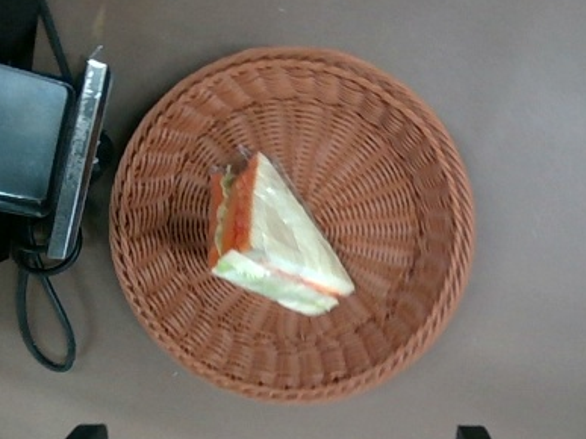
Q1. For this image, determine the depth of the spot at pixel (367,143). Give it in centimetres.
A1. Looks like 49.1 cm.

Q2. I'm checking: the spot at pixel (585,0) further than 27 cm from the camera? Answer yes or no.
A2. yes

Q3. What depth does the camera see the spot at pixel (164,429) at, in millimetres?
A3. Its depth is about 575 mm.

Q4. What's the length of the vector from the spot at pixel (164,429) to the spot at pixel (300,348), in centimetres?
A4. Roughly 16.6 cm in a straight line.

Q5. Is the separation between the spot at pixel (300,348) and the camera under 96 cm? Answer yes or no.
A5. yes

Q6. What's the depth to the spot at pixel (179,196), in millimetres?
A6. Approximately 511 mm.

